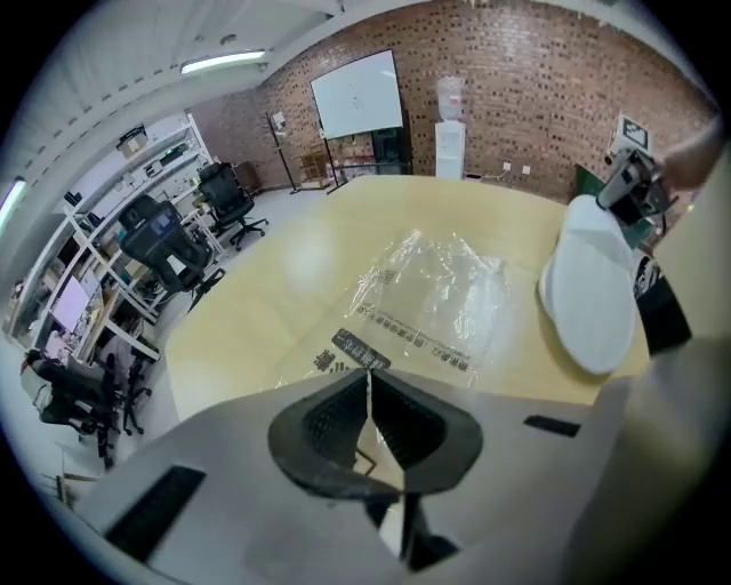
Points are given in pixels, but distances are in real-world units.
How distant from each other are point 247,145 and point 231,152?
1007mm

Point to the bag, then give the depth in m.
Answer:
[428, 299], 0.148 m

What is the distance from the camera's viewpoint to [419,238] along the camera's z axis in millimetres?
207

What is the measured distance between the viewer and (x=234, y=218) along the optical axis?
1780 millimetres

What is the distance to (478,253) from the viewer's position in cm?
17.4

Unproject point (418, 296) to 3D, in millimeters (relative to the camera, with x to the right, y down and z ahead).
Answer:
(47, 7, 153)

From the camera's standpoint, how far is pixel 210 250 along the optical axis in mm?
1294

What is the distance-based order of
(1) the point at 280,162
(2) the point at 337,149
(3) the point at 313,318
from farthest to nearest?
(1) the point at 280,162 > (2) the point at 337,149 > (3) the point at 313,318

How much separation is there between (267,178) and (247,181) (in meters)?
0.649

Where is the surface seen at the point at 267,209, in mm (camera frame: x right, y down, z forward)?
(-1831, -1460, 2773)

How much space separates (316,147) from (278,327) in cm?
347.8

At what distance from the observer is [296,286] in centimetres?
19.0

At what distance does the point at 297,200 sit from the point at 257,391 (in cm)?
326.5

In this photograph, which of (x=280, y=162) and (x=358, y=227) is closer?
(x=358, y=227)

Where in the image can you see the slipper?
(587, 299)

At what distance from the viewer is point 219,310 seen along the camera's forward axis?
18.9 centimetres

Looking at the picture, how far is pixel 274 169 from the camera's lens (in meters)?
3.270

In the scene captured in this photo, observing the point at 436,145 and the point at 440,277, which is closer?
the point at 440,277

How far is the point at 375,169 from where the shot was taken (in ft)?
6.747
